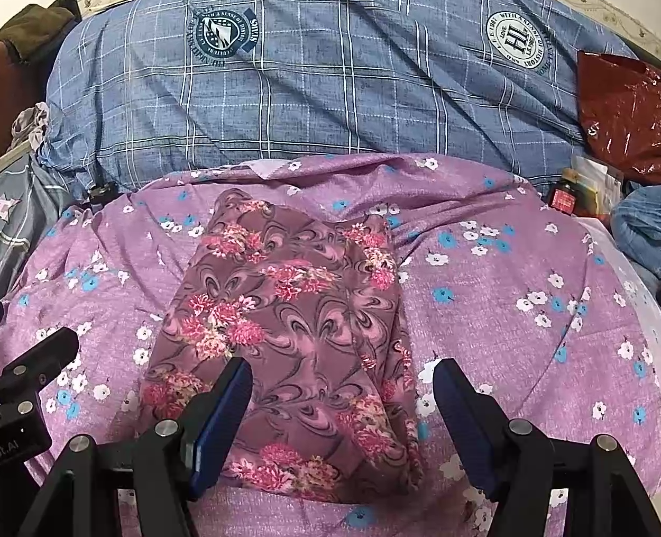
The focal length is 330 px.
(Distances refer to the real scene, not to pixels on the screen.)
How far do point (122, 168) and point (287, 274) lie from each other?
1.636 feet

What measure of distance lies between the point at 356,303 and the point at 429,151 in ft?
1.160

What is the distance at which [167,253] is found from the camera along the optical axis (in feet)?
1.173

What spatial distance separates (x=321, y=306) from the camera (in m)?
0.247

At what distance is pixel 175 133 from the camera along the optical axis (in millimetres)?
505

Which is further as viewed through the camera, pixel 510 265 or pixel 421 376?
pixel 510 265

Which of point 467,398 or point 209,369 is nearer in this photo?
point 467,398

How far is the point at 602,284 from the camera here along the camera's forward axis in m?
0.300

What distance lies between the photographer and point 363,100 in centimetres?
47.5

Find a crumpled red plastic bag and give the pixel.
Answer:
[639, 120]

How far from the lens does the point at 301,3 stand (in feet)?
1.365

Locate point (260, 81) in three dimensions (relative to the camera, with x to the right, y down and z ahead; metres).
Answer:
(-0.120, -0.317, 0.477)

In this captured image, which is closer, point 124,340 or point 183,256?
point 124,340

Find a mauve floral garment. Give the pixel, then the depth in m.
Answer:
(291,338), 0.231 m

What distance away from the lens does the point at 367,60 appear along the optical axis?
0.448 m

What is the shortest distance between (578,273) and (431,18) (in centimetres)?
46.1

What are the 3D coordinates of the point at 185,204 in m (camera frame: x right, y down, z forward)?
(-0.227, -0.101, 0.467)

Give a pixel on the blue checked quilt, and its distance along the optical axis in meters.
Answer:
[333, 88], 0.470 meters

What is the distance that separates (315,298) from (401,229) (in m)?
0.174

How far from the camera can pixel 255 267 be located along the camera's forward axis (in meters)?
0.291

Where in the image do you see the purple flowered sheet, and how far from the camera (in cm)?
(517,338), 26.4 cm
